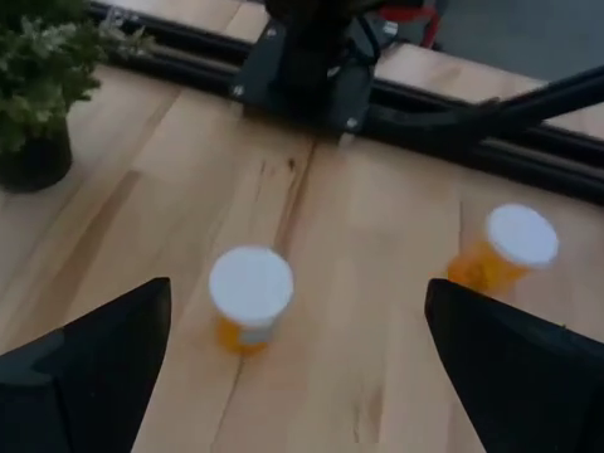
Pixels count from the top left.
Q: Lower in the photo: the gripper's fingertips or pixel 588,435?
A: pixel 588,435
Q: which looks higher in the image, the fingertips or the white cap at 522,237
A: the white cap at 522,237
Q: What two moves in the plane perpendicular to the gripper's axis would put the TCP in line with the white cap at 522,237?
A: 150 mm right / 37 mm down
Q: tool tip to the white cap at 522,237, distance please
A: 211 mm
